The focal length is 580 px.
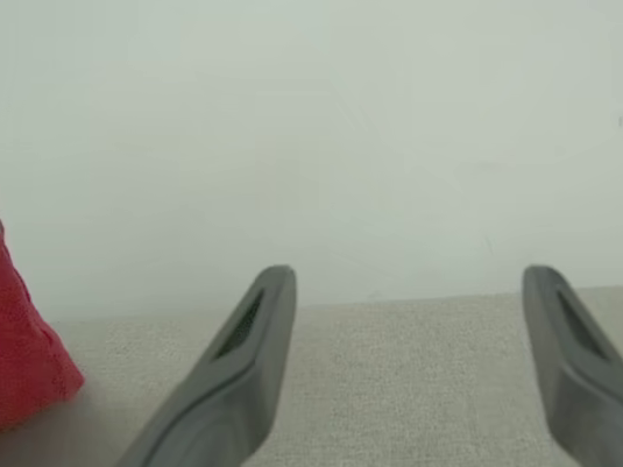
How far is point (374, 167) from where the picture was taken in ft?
2.100

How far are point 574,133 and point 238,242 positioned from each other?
0.407 meters

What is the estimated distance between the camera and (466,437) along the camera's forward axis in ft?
1.073

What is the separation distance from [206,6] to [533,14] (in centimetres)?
33.5

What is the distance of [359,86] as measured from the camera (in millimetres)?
610

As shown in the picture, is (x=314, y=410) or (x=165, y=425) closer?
(x=165, y=425)

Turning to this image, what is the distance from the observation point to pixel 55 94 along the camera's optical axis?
648mm

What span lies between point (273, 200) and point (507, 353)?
34.9 cm

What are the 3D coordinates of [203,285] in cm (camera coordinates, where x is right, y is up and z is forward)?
(-13.0, -6.3, 71.5)

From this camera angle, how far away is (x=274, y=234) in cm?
68.2

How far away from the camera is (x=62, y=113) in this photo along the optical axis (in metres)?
0.655

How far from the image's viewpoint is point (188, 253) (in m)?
0.701

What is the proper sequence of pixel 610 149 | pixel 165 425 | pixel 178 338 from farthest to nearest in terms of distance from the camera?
pixel 610 149 → pixel 178 338 → pixel 165 425

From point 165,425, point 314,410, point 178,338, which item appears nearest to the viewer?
point 165,425

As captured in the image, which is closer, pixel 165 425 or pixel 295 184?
pixel 165 425

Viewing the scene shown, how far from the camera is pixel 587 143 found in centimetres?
60.2

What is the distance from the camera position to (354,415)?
358 mm

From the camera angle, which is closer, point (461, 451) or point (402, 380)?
point (461, 451)

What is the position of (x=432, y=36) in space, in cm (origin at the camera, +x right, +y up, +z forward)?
(12.5, 20.6, 58.3)

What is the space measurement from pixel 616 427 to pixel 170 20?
61.9 centimetres

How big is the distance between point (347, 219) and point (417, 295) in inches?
5.16

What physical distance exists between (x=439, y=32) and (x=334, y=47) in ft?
0.362

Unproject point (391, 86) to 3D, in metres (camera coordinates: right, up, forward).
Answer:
(0.086, 0.159, 0.606)
